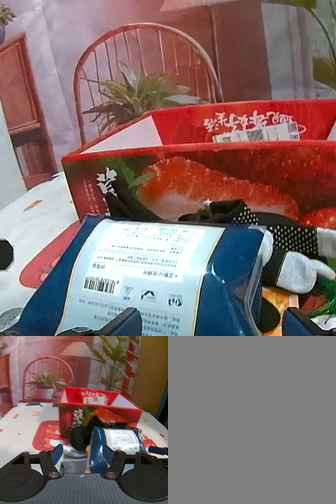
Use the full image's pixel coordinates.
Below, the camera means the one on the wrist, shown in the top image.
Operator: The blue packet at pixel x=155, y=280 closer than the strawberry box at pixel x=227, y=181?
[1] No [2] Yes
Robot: 2
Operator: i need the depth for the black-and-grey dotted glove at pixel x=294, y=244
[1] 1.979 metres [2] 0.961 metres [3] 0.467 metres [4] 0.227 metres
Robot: 4
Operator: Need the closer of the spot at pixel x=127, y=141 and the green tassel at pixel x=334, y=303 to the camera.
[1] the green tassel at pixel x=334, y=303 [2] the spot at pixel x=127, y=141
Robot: 1
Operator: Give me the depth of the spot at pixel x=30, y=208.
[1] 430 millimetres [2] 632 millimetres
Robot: 2
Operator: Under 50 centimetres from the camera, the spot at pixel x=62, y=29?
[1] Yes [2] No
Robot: 2
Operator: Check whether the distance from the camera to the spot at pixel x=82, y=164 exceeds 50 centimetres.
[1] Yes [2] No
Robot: 2
